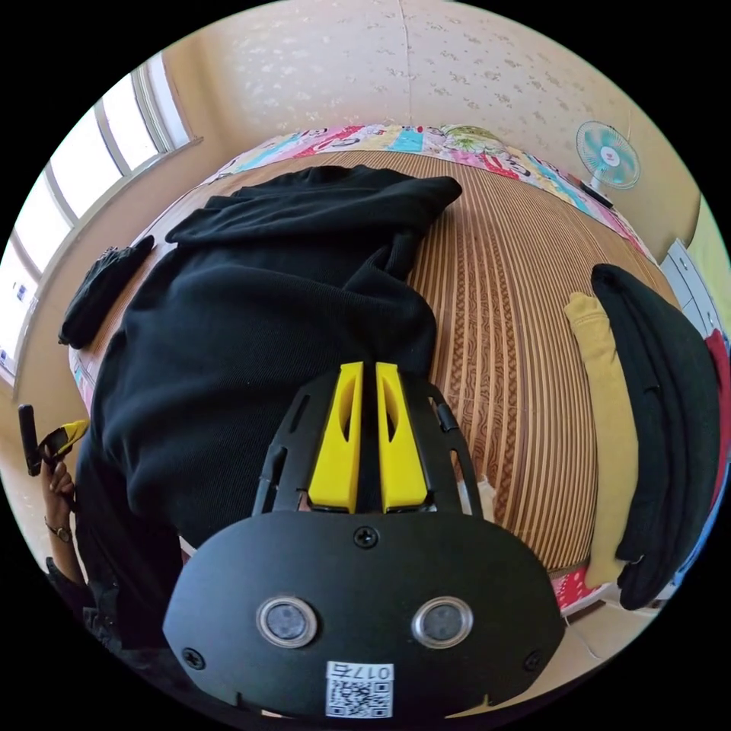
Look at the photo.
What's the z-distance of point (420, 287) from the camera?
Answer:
0.277 m.
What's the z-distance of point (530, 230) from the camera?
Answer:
0.324 m.
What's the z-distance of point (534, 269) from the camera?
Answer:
0.275 m.
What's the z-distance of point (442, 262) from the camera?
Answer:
0.293 m.
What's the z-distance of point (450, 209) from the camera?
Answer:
0.357 m.
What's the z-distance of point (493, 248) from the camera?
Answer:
0.298 m.
